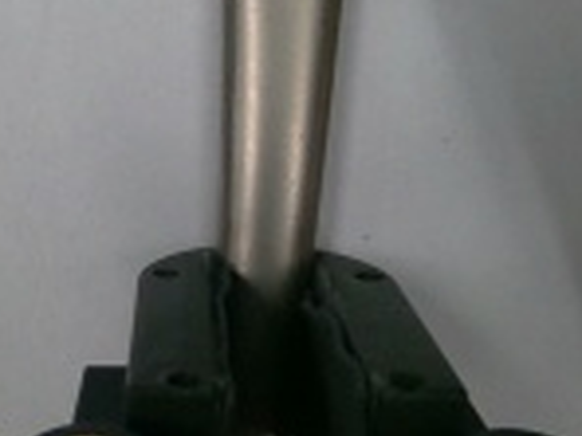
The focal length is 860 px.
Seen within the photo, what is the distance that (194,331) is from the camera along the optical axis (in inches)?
2.93

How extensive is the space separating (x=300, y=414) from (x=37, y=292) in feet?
0.117

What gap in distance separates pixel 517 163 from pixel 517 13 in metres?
0.017

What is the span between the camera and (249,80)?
96 mm

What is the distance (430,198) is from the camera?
0.104 meters

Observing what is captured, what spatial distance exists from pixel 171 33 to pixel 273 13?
1.2 centimetres

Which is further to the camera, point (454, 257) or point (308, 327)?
point (454, 257)

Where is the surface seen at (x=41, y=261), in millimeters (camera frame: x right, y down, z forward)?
(-30, 5, 99)

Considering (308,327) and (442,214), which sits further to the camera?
(442,214)

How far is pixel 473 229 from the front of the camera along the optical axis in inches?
4.13

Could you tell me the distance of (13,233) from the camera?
3.86 inches

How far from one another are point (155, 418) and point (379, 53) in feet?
0.171

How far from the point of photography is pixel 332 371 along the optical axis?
0.250 ft

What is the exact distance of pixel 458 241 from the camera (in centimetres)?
10.5

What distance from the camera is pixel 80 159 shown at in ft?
0.320

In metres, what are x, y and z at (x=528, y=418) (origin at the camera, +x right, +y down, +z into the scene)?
(0.029, 0.025, 0.111)

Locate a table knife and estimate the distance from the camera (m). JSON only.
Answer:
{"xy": [285, 21], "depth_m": 0.095}
